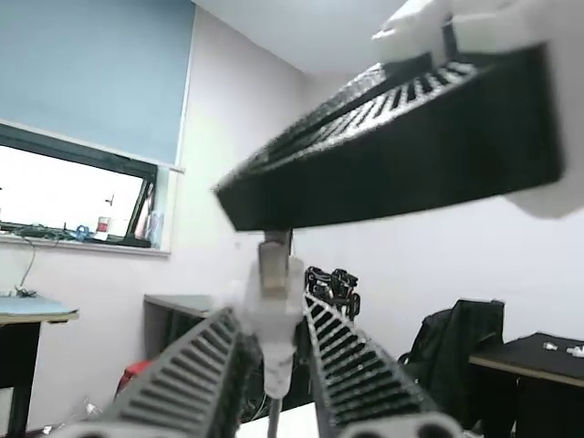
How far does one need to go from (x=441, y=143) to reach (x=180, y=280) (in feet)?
6.560

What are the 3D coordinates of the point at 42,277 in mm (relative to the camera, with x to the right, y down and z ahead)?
(-902, 241, 1567)

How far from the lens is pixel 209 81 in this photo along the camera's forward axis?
2.114 meters

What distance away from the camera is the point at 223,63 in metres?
2.176

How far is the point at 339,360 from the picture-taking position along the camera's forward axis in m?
0.094

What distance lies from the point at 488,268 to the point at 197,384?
189.2 centimetres

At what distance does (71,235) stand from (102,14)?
90.4cm

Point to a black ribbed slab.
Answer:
[392,156]

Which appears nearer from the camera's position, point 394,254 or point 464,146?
point 464,146

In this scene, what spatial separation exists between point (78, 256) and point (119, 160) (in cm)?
44.2

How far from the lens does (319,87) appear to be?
263.4 centimetres

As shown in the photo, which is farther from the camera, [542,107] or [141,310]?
[141,310]

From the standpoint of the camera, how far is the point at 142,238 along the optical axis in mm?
1884

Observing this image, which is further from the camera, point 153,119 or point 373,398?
point 153,119

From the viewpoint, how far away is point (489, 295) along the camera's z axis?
67.88 inches

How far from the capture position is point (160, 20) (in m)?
1.888

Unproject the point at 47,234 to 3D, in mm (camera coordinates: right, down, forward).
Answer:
(-899, 78, 1598)

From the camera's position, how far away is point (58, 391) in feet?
5.287
